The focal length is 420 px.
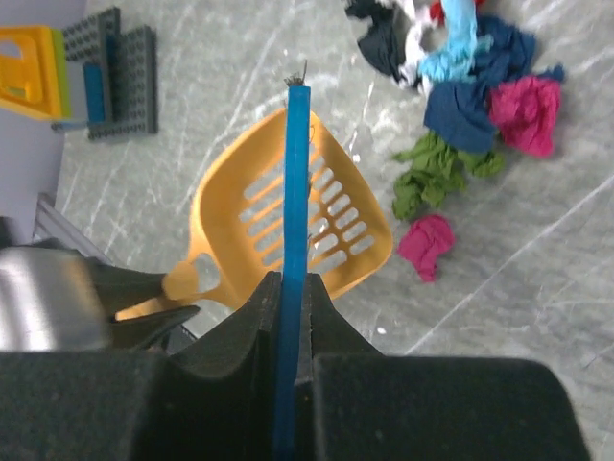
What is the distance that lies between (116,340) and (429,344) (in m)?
0.218

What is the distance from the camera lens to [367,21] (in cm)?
33.3

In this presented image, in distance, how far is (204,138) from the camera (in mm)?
456

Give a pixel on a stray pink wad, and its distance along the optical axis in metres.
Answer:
[426, 245], 0.296 metres

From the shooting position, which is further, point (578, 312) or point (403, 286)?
point (403, 286)

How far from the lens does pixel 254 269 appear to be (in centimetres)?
27.5

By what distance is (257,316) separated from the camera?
10.0cm

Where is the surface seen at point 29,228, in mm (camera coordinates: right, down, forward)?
(-480, -4, 717)

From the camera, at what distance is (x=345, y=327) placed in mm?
92

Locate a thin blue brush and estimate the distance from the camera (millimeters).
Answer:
(296, 173), 145 millimeters

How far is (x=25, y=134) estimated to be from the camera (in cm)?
65.1

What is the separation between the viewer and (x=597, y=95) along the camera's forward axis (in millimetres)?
246

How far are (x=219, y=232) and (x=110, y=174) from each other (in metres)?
0.383

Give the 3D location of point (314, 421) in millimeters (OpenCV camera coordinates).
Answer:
(1, 14, 31)

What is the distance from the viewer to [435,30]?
303 millimetres

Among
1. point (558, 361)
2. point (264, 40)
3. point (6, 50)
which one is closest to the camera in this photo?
point (558, 361)

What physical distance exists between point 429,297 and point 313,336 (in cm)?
24.6

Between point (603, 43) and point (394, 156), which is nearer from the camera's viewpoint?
point (603, 43)

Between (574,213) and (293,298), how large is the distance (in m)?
0.223
